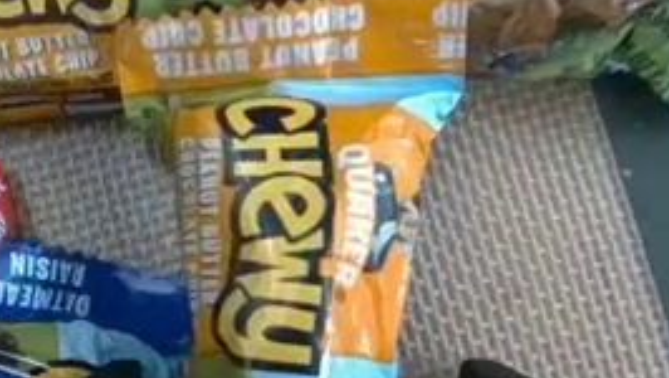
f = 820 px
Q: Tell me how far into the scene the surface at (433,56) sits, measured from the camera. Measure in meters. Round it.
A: Roughly 0.10 meters.
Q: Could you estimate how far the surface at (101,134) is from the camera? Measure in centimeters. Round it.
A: Estimated at 11 centimeters.
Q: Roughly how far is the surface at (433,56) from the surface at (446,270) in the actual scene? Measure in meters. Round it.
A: Close to 0.03 meters.
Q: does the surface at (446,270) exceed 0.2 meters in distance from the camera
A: No.
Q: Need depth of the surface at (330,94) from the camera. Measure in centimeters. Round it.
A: 10 centimeters or so.
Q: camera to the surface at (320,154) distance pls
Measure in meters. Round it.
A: 0.09 meters from the camera.
